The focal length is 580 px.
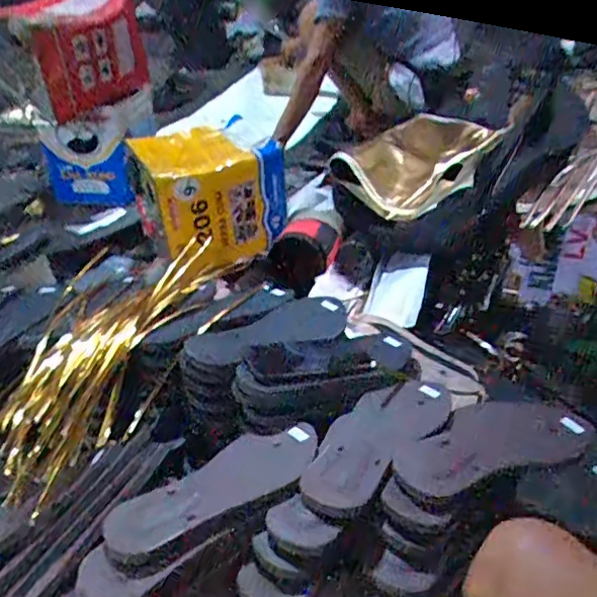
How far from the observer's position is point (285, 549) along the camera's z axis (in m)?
0.53

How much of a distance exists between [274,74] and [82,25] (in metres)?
1.34

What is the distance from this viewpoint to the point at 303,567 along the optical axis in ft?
1.71

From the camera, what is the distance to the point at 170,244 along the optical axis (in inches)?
45.54

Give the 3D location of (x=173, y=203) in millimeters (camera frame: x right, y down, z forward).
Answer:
(-231, -175, 1072)

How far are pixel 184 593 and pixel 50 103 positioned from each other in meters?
1.25

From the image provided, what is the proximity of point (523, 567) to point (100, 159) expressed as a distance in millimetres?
1381

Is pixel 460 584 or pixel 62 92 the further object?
pixel 62 92

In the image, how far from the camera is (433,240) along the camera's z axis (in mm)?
1057

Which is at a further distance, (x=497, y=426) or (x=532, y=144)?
(x=532, y=144)

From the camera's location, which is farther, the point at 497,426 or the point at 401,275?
the point at 401,275

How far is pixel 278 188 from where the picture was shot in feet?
3.90

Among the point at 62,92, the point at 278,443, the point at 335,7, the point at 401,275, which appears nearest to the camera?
the point at 278,443

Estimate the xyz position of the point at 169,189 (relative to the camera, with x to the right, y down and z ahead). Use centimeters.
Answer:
(-23.2, -19.6, 104.3)

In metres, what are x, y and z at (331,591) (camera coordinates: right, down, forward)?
(0.029, 0.260, 0.514)

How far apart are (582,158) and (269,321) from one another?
21.76 inches

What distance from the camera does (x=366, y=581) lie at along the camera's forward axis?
1.693 ft

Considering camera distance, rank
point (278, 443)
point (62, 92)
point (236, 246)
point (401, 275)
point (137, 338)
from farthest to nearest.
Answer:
point (62, 92)
point (236, 246)
point (401, 275)
point (137, 338)
point (278, 443)

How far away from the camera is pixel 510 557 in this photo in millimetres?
505

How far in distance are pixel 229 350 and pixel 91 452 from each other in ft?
0.64

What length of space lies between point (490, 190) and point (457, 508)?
55.5cm

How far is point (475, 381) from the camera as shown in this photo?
84.5 centimetres

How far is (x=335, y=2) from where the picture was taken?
1.59 meters
